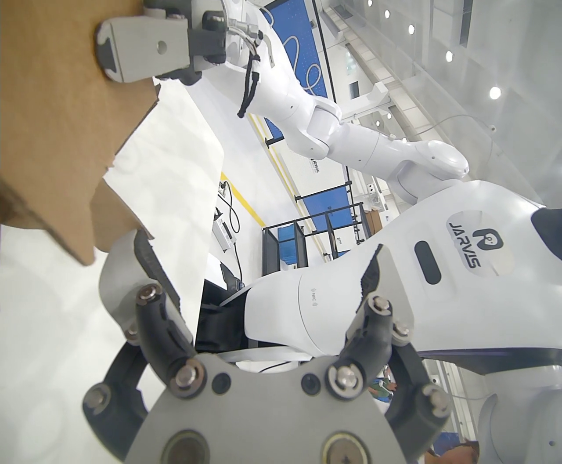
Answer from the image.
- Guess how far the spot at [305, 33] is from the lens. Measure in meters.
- 2.191 m
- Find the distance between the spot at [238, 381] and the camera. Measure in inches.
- 2.2 in
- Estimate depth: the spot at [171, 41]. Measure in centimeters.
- 8.8 cm
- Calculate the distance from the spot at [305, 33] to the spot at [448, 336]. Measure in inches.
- 119.9 in
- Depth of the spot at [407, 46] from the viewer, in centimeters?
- 400.9 cm
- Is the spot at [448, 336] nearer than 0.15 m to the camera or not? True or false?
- false
